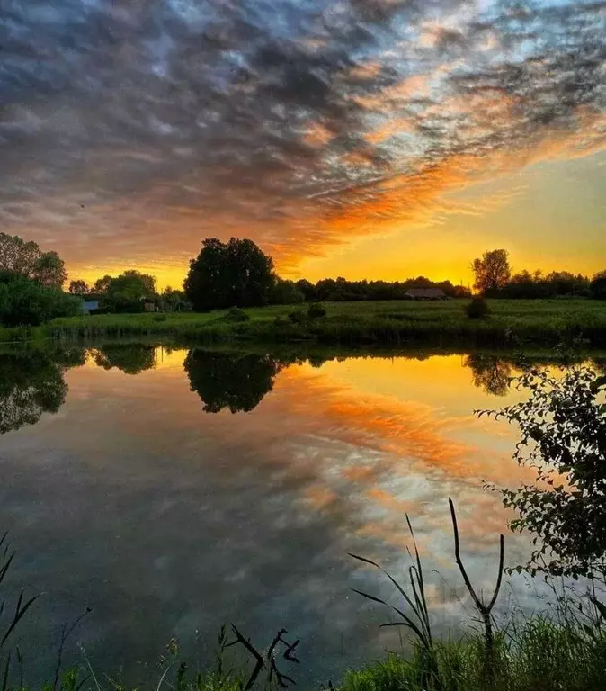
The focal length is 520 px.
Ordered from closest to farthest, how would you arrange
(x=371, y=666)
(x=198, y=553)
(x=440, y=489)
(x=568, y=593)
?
(x=371, y=666)
(x=568, y=593)
(x=198, y=553)
(x=440, y=489)

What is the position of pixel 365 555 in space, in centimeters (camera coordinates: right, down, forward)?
(71, 238, 591)

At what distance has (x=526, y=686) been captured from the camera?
301 centimetres

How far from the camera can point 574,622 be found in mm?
4148

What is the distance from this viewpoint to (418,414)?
47.9ft

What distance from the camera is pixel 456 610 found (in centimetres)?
479

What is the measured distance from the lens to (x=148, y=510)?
7281 mm

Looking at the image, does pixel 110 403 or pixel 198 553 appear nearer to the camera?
pixel 198 553

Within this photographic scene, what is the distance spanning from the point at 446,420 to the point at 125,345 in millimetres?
35797

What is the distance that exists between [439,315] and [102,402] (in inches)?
1439

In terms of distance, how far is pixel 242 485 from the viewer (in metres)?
8.34

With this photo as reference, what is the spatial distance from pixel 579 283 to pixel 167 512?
70.7m

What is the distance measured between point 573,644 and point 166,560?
159 inches

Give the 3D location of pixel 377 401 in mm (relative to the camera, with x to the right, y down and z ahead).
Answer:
(2360, 1788, 16609)

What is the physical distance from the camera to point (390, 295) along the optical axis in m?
79.9

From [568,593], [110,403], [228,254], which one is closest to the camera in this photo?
[568,593]

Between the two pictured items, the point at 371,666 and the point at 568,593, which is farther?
the point at 568,593

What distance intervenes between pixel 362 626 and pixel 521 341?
9.27 feet

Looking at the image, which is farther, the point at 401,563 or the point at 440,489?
the point at 440,489

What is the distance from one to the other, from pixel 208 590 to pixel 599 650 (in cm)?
342

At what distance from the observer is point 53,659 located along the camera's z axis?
4.10 m

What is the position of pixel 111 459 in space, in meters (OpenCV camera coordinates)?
(-3.69, 2.18, 10.02)

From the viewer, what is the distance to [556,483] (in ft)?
26.5
